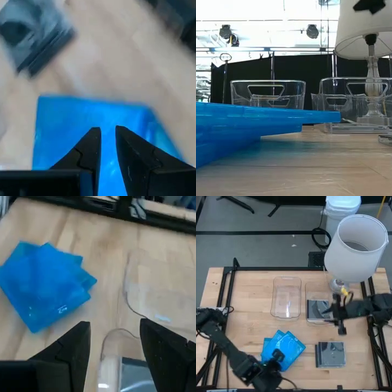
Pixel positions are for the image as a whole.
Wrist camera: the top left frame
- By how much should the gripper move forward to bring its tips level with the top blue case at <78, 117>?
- 6 inches
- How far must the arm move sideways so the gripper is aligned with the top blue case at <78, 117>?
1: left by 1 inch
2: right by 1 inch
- 1
